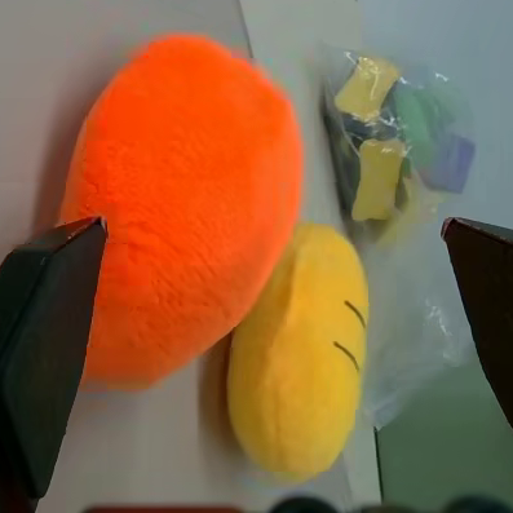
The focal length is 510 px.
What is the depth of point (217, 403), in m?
0.203
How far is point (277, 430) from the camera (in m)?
0.171
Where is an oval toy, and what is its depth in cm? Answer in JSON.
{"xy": [184, 204], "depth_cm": 12.1}
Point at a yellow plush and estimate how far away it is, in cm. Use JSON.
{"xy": [300, 359], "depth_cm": 18.1}
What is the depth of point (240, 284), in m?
0.131
